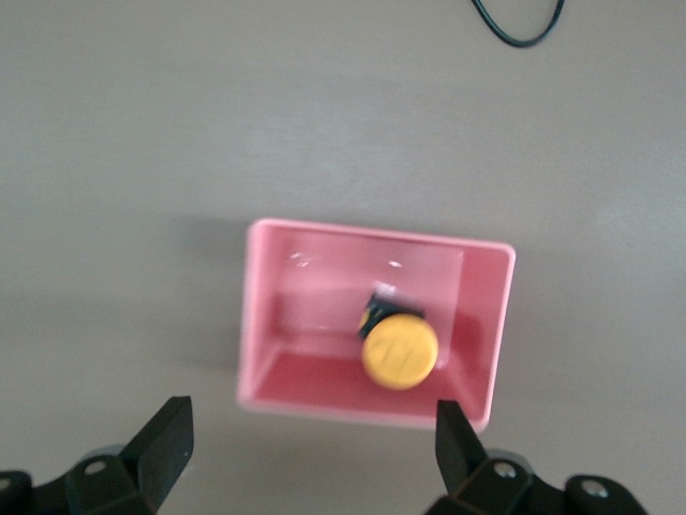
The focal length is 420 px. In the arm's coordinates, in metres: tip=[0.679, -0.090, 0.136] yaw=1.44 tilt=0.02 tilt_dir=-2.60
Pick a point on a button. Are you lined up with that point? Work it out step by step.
Button: pixel (399, 348)
Where the gripper would land: (331, 321)
Offset right in the picture ≈ 0.040 m
Offset up in the picture ≈ 0.005 m (as if seen from straight overhead; perspective puts the point's pixel below the landing spot)
Picture right, in the arm's axes = (cos(yaw), sin(yaw)) = (cos(1.44), sin(1.44)) = (0.130, 0.991)
Picture up, in the arm's axes = (-sin(yaw), cos(yaw)) = (-0.991, 0.130)
Move = offset right × picture right + offset up × picture up = 0.040 × (0.130, 0.991) + 0.005 × (-0.991, 0.130) = (0.000, 0.040) m
Target = tip + move = (0.679, -0.090) + (0.000, 0.040) = (0.679, -0.050) m
Length of the move = √(0.000² + 0.040²) = 0.040 m
Lined up (within 0.02 m)? 0.040 ≥ 0.02, so no
